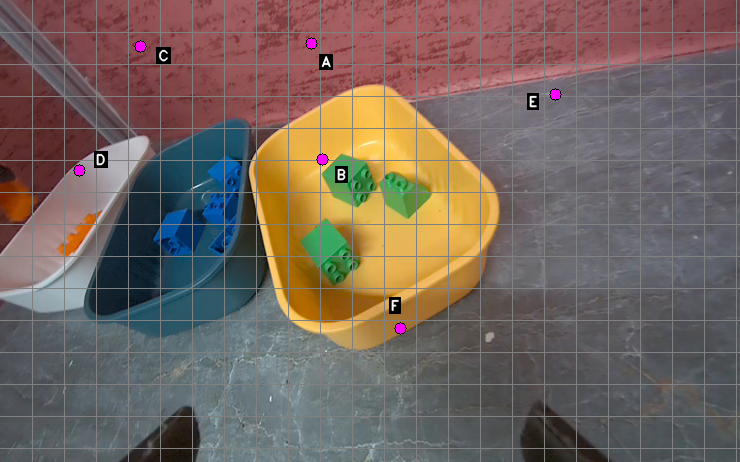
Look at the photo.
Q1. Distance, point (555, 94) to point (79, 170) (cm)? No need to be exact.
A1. 66

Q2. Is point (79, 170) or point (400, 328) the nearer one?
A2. point (400, 328)

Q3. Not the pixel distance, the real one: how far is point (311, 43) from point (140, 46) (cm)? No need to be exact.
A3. 29

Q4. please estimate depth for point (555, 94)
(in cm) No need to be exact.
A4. 35

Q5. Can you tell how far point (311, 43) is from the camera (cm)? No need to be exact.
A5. 43

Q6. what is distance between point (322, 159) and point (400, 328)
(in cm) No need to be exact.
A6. 22

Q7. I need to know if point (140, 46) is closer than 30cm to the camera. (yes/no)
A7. No.

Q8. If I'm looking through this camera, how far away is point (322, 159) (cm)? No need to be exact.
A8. 39

